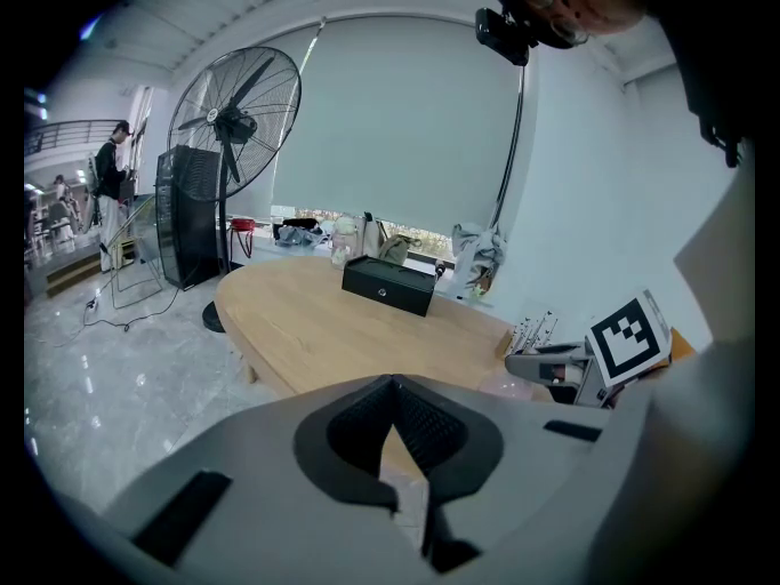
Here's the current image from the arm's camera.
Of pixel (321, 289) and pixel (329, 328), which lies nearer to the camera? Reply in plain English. Between pixel (321, 289) and pixel (329, 328), the one closer to the camera is pixel (329, 328).
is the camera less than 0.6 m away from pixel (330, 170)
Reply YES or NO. NO.
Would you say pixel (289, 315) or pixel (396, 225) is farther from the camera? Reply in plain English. Depth comparison of pixel (289, 315) and pixel (396, 225): the farther is pixel (396, 225).
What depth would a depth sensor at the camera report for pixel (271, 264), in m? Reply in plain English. Pixel (271, 264) sits 0.525 m from the camera.
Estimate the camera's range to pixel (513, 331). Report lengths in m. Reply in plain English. Along the camera's viewing axis, pixel (513, 331) is 0.322 m out.
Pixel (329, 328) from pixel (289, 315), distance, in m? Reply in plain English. The distance from pixel (329, 328) to pixel (289, 315) is 0.092 m.
